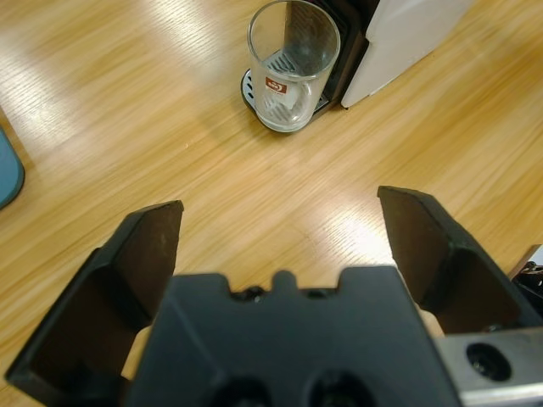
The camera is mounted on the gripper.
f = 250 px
Taking depth into account, the point at (53, 34) and the point at (333, 238) are 41.4 centimetres apart.
For the point at (431, 181) versus the point at (368, 18), the deeper object is the point at (431, 181).
The camera sees the point at (509, 168) at a depth of 31.5 centimetres.
The distance from the camera to the point at (490, 36) minus the distance to the point at (53, 34) comes out to 6.1 centimetres.
The estimated depth of the point at (130, 49) from the camera is 29.6 centimetres.
